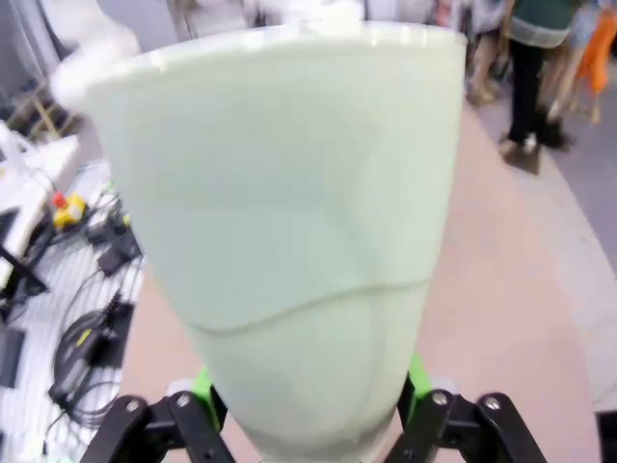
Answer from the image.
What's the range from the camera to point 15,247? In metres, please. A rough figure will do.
about 0.68 metres

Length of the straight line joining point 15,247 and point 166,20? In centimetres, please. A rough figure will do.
about 322 centimetres

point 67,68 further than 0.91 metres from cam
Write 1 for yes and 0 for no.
0

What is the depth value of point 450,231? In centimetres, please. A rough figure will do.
about 47 centimetres

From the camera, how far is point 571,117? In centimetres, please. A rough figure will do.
about 193 centimetres

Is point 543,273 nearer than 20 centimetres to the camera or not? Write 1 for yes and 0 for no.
0

